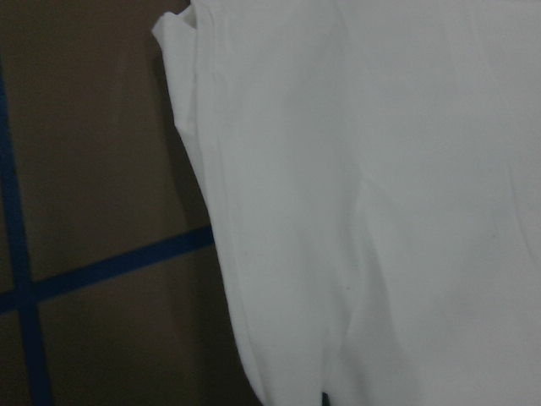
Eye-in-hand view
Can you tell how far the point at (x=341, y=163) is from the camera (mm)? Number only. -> 213
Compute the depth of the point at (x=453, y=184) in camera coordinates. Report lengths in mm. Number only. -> 210
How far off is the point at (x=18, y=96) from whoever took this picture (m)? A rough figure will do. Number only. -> 0.24
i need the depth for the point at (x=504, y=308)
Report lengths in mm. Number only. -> 189
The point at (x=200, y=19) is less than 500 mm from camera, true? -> yes
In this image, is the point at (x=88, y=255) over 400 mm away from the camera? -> no
